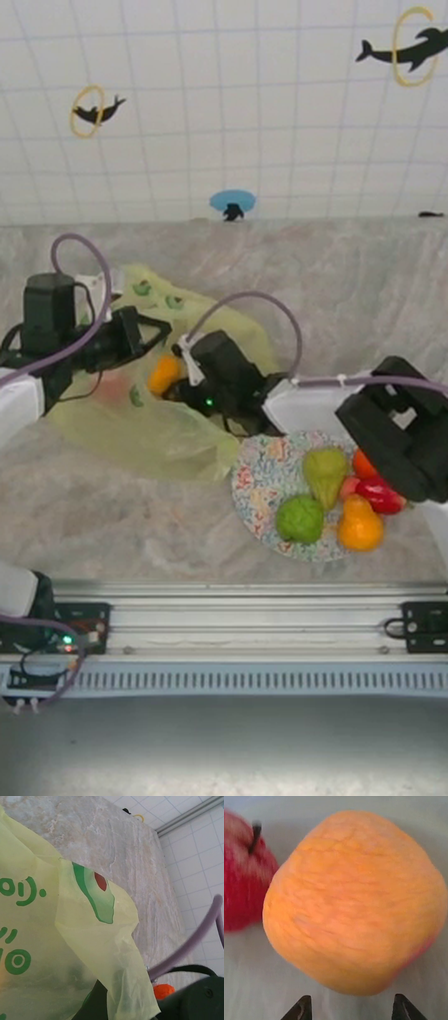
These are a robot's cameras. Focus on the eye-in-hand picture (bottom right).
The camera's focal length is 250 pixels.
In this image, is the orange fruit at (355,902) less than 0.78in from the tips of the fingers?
no

